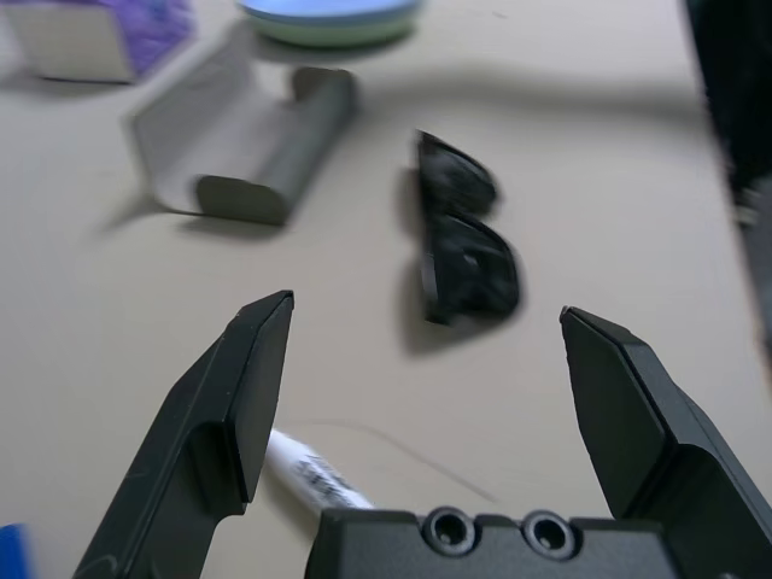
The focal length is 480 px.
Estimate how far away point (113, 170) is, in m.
0.30
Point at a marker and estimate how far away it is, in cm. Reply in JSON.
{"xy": [296, 463], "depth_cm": 16.3}
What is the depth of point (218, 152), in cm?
30.7
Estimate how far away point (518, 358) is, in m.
0.20
